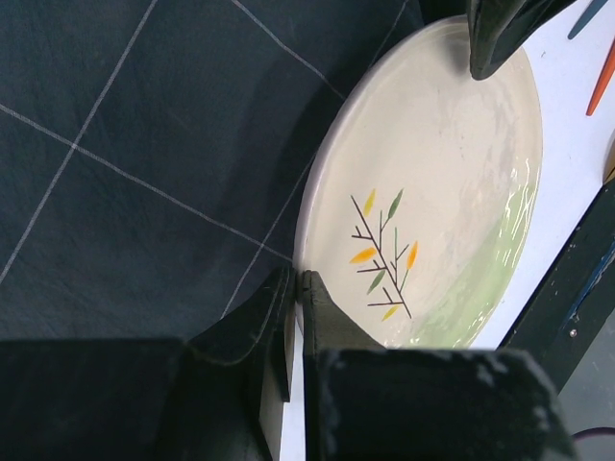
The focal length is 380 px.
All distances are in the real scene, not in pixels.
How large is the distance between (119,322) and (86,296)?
0.065ft

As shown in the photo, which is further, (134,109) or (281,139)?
(281,139)

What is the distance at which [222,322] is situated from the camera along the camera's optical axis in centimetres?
9.0

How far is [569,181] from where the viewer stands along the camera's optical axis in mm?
298

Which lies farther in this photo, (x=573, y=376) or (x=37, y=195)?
(x=573, y=376)

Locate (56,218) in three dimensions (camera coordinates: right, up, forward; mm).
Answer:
(-106, 7, 154)

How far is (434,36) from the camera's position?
0.542ft

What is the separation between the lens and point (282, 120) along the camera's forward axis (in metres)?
0.182

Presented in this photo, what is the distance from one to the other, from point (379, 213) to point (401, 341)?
0.289ft

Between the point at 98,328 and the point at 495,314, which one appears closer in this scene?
the point at 98,328

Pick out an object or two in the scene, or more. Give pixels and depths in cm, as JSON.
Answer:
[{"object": "plate", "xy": [442, 192], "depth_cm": 20.4}]

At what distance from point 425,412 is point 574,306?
411mm

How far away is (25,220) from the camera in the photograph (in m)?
0.150

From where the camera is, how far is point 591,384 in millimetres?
427

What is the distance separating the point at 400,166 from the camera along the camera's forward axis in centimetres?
17.8

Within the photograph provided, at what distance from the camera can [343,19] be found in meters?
0.180

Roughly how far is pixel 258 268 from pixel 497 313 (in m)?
0.219

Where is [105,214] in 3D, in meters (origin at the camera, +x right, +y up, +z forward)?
(-0.089, 0.008, 0.162)
